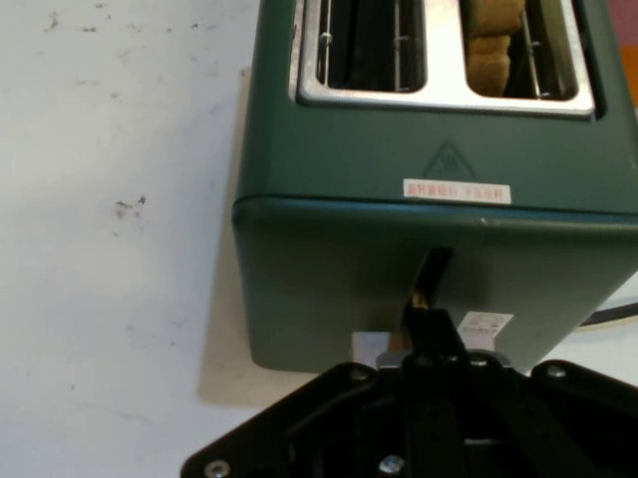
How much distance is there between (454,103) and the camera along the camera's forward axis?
18.5 cm

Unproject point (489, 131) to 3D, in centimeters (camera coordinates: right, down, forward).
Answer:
(5.1, -3.2, 18.0)

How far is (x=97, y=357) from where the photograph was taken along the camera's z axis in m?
0.315

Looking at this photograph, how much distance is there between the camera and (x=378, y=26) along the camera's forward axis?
12.48 inches

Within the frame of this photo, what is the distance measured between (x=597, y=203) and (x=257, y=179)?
0.096m

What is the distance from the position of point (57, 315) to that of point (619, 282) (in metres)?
0.272

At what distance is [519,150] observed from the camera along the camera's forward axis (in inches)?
6.97

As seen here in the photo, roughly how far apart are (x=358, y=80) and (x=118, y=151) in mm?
158

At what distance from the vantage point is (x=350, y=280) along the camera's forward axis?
0.196 metres

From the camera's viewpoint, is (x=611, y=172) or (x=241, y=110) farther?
(x=241, y=110)

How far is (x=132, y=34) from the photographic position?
0.425 m

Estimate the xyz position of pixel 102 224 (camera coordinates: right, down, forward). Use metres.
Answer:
(-0.126, -0.008, 0.353)

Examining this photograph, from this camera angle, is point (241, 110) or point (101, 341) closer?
point (101, 341)

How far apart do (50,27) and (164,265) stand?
0.210 meters

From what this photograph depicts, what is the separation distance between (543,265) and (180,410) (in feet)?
0.655

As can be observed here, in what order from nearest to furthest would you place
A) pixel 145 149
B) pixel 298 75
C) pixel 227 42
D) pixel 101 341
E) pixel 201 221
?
1. pixel 298 75
2. pixel 101 341
3. pixel 201 221
4. pixel 145 149
5. pixel 227 42

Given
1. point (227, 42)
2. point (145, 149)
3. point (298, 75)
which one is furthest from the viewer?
point (227, 42)

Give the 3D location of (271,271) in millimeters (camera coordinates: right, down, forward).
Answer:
(-15, 11, 194)

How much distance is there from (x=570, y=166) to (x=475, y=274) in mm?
42

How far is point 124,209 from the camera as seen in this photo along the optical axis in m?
0.358

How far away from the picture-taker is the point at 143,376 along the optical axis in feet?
1.020

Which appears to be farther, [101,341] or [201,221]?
[201,221]

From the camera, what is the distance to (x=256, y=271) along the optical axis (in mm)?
195
